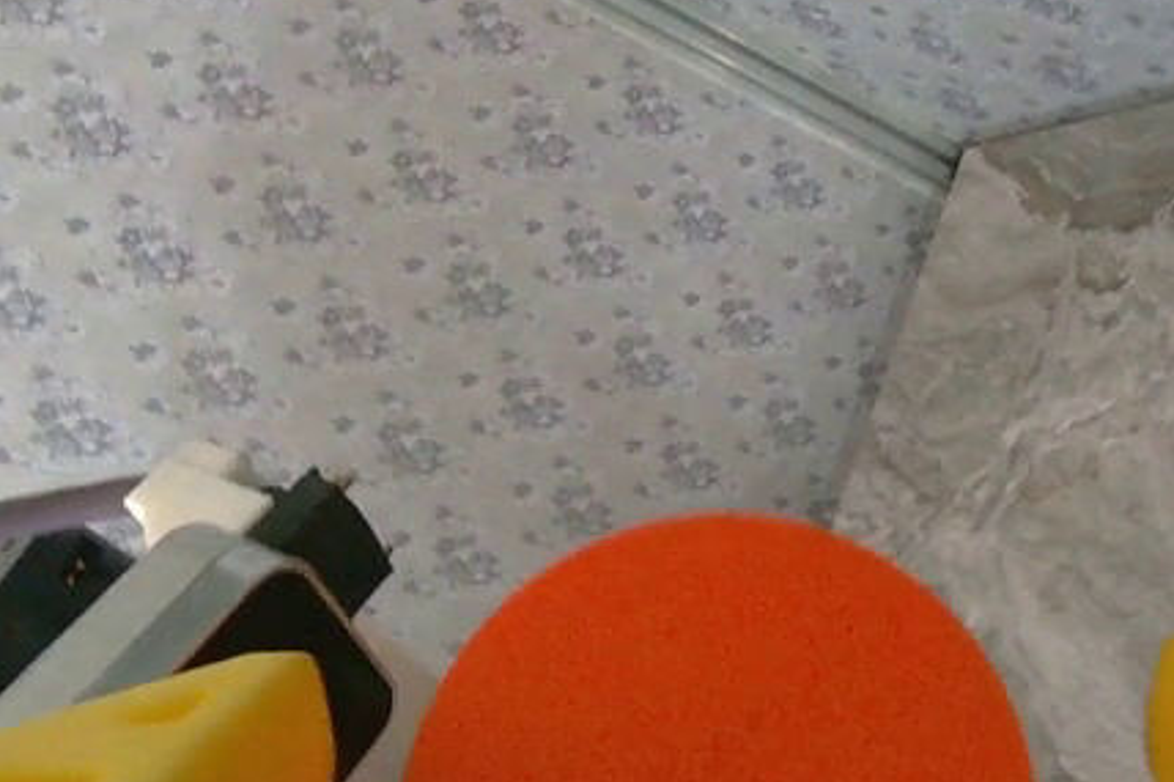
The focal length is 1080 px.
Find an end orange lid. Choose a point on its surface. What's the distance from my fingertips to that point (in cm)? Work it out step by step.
Where the fingertips would meet: pixel (737, 695), depth ≈ 9.3 cm
End orange lid: pixel (725, 733), depth ≈ 8.9 cm
Ahead = object depth - fingertip depth = 8.9 - 9.3 = -0.4 cm
Right of the fingertips ≈ -0.1 cm
Down from the fingertips ≈ 0.1 cm
Distance = √(ahead² + right² + down²) = √((-0.4)² + (-0.1)² + 0.1²) = 0.4 cm
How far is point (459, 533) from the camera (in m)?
0.739
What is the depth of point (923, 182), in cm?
87.5
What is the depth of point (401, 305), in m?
0.730
